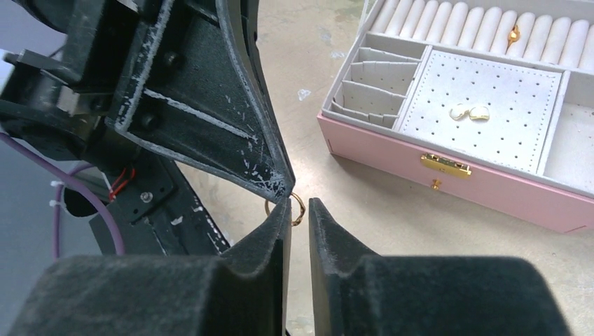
Quick check: fingertips to the box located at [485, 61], along the approach axis, how far? Reply in plain English.
Answer:
Approx. 0.153 m.
How should I move, left or right, to get my gripper in line with the box? Reply in plain English.
Answer:
Right, judging by the image.
